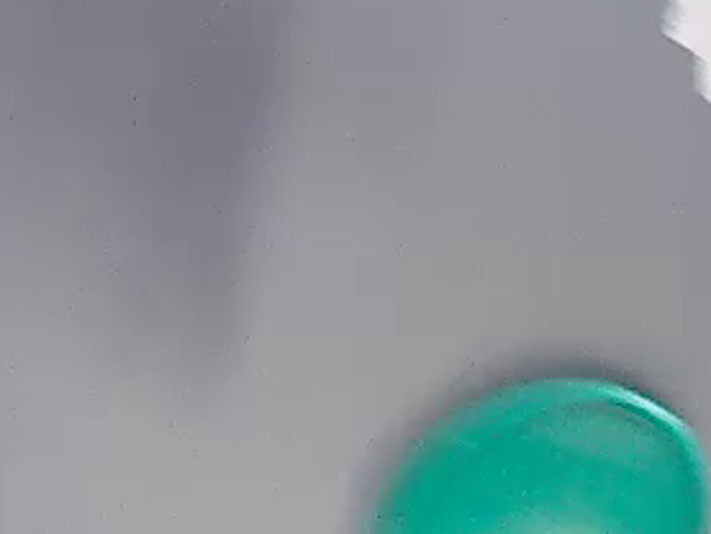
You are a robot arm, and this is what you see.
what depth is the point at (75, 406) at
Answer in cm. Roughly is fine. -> 14 cm
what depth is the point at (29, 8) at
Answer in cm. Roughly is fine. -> 15 cm
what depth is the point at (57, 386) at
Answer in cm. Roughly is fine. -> 14 cm
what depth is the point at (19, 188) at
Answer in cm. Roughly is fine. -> 15 cm
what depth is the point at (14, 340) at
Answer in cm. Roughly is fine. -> 14 cm
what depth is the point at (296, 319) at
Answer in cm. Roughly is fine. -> 15 cm
